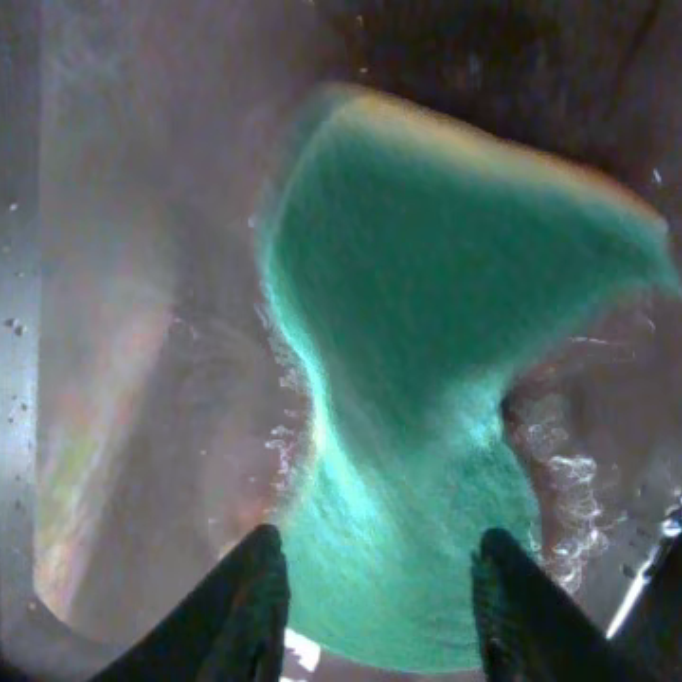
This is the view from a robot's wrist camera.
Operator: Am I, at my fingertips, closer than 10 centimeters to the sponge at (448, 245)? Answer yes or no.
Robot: Yes.
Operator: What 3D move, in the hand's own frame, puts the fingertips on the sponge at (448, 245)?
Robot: 1.2 centimeters right / 4.3 centimeters up / 2.5 centimeters forward.
